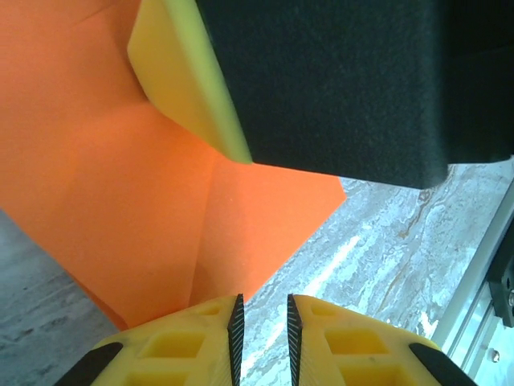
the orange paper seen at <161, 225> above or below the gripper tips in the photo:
above
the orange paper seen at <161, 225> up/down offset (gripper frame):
up: 26 mm
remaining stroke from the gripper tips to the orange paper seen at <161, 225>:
6 mm
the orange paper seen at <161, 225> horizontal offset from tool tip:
left: 29 mm
